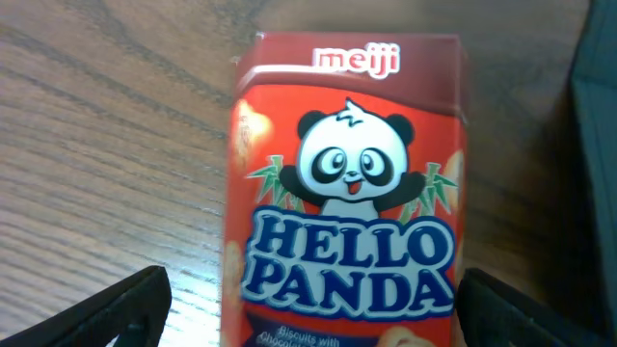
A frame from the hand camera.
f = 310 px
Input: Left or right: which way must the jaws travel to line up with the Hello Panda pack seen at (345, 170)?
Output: right
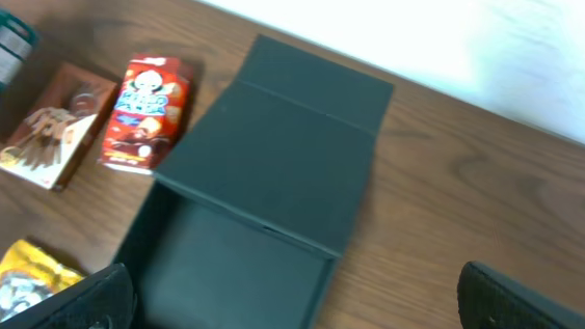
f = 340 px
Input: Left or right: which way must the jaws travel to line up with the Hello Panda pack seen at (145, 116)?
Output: left
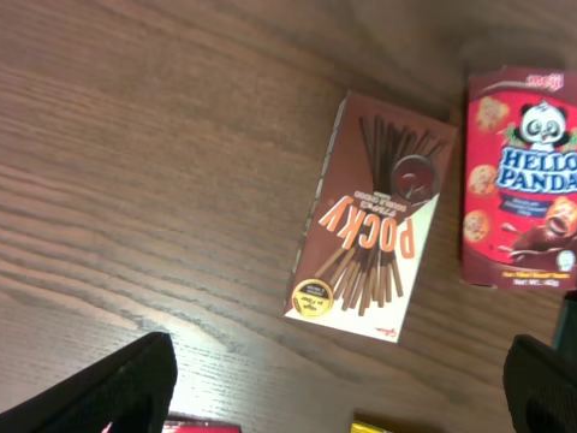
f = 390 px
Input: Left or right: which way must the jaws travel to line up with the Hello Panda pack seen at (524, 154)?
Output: right
